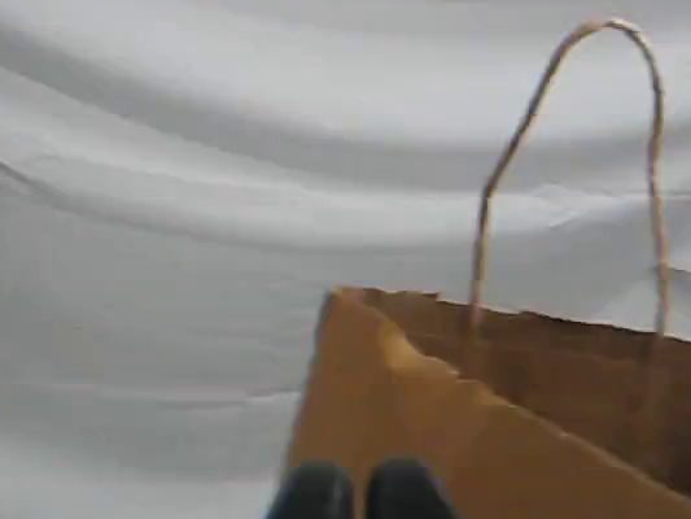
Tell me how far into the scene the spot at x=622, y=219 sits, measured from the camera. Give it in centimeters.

Approx. 138.7 cm

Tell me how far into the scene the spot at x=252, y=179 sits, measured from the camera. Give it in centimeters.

Approx. 120.1 cm

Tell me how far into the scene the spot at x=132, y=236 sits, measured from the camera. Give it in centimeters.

Approx. 116.7 cm

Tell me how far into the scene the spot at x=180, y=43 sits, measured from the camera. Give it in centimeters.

Approx. 115.6 cm

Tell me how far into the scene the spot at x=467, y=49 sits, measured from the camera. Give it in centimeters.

Approx. 125.2 cm

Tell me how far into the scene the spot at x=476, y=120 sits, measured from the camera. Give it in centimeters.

Approx. 126.7 cm

